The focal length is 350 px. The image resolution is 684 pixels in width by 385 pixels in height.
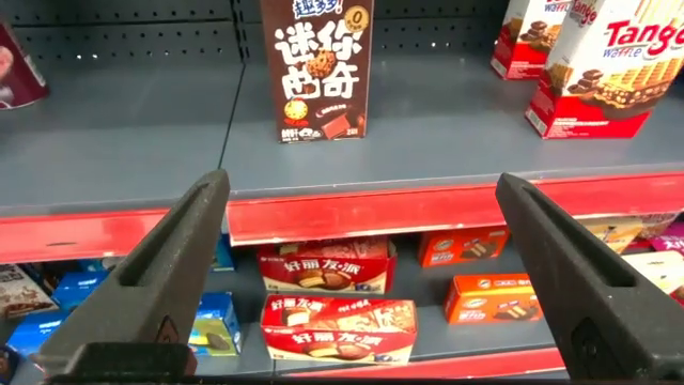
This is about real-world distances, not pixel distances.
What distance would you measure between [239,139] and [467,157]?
0.203 m

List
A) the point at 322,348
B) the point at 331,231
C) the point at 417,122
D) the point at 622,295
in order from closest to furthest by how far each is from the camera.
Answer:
the point at 622,295 → the point at 331,231 → the point at 417,122 → the point at 322,348

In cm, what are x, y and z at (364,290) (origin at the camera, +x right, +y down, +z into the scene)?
(4.1, 16.6, 59.3)

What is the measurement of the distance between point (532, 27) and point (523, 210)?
1.102 ft

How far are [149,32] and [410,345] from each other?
1.765ft

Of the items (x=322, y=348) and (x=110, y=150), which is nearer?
(x=110, y=150)

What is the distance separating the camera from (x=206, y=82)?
42.7cm

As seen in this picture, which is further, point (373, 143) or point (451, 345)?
point (451, 345)

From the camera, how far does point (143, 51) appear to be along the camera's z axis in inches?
18.05

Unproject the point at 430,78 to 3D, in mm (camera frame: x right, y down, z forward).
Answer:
(102, -130, 401)

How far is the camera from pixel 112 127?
0.361m

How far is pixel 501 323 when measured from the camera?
0.549 m

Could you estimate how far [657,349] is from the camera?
6.2 cm

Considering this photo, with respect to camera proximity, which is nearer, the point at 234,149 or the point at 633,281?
the point at 633,281

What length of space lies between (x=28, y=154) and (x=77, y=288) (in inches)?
11.18

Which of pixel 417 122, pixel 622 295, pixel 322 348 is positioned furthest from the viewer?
pixel 322 348

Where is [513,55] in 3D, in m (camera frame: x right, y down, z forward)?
(0.185, -0.147, 0.375)

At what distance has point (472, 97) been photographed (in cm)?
36.5

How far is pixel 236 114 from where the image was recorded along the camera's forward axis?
0.366m

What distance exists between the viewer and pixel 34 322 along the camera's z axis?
46.3 centimetres

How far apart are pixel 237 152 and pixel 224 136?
0.037 metres

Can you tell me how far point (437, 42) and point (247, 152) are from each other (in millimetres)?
296

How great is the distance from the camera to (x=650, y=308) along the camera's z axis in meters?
0.070
